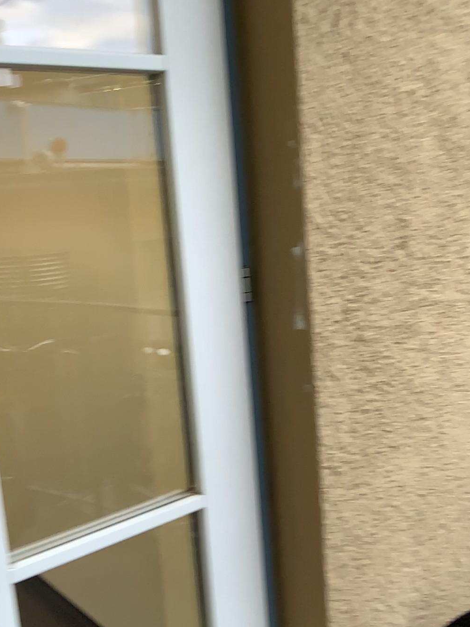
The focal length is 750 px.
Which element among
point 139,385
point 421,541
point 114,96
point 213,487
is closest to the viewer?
point 213,487

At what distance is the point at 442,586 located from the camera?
168 cm

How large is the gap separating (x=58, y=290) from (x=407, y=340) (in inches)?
51.9

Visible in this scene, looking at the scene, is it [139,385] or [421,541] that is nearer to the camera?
[421,541]

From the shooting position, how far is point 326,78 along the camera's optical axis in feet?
4.32

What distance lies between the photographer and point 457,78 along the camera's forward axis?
1.54m

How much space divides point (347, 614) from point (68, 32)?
5.39 feet

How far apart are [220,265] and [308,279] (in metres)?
0.17

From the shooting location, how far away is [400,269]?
1.49 meters

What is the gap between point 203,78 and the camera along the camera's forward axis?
1.33m

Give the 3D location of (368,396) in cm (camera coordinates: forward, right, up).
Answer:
(146, 26, -16)

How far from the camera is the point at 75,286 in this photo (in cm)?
234

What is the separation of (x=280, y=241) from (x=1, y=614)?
770mm

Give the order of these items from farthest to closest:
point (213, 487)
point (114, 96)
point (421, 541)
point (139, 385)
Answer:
point (139, 385) > point (114, 96) > point (421, 541) > point (213, 487)

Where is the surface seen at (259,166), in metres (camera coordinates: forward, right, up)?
(1.37, 0.04, 0.27)

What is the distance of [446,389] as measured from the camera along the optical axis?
1619 millimetres

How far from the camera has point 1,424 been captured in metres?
3.00

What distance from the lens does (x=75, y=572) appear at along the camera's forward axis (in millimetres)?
2721

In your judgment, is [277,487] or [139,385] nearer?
[277,487]

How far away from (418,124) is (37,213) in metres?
1.42

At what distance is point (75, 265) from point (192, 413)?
1073 mm

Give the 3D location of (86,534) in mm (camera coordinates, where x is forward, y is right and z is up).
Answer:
(1257, -245, -365)

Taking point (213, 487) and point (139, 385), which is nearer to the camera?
point (213, 487)
